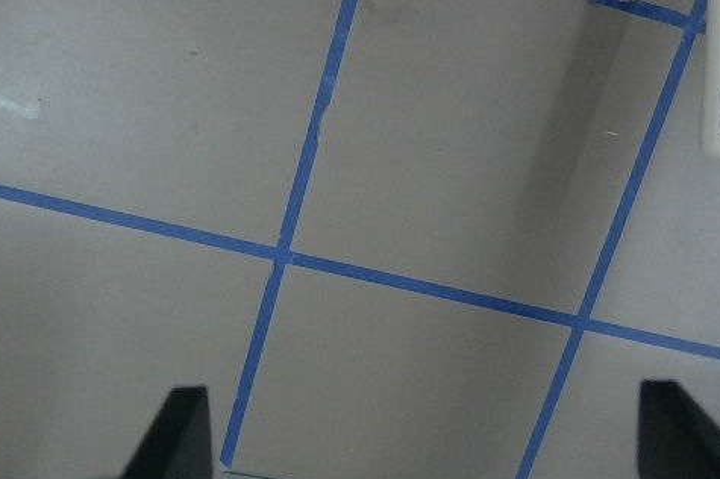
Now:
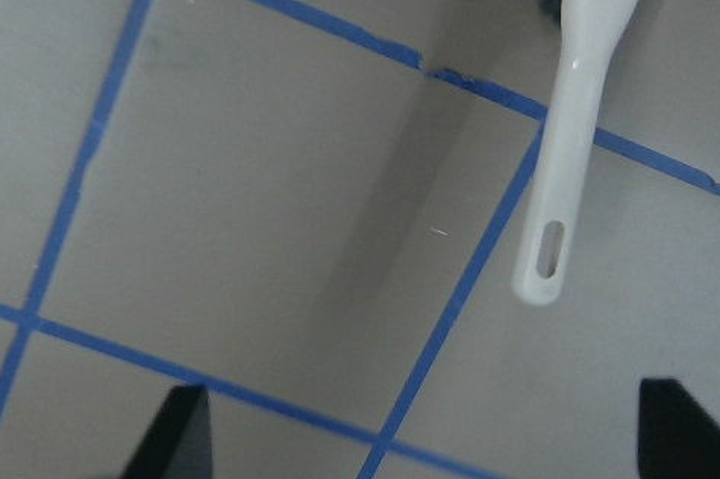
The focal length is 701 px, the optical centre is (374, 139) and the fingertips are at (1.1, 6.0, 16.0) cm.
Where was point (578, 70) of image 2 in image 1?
out of view
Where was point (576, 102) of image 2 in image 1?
out of view
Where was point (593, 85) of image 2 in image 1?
out of view
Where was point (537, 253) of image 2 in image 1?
out of view
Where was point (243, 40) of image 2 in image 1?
out of view
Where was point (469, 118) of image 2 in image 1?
[626, 34]
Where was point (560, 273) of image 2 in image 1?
out of view
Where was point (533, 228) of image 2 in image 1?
[714, 98]
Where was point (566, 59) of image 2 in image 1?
out of view
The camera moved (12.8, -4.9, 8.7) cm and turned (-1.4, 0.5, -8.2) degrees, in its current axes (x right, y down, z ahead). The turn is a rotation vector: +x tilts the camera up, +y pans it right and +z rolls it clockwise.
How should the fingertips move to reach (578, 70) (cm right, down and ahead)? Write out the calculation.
Match in image 1: out of view, so can't triangulate
Depth by eye ≈ 35.2 cm
Right of the camera = (x - centre x) · depth / focal length = (578 - 374) · 35.2 / 701 = 10.2 cm
Down from the camera = (y - centre y) · depth / focal length = (70 - 139) · 35.2 / 701 = -3.5 cm
From the fingertips = (right, down, depth) - fingertips = (10.2, -3.5, 35.2) - (1.1, 6.0, 16.0) = (9.1, -9.5, 19.2) cm
If I closed now, would that point be between the fingertips? no
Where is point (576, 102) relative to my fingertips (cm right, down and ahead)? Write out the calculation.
Match in image 1: out of view, so can't triangulate
Depth by eye ≈ 35.2 cm
Right of the camera = (x - centre x) · depth / focal length = (576 - 374) · 35.2 / 701 = 10.1 cm
Down from the camera = (y - centre y) · depth / focal length = (102 - 139) · 35.2 / 701 = -1.9 cm
From the fingertips = (right, down, depth) - fingertips = (10.1, -1.9, 35.2) - (1.1, 6.0, 16.0) = (9.0, -7.9, 19.2) cm
If I closed now, would that point be between the fingertips? no
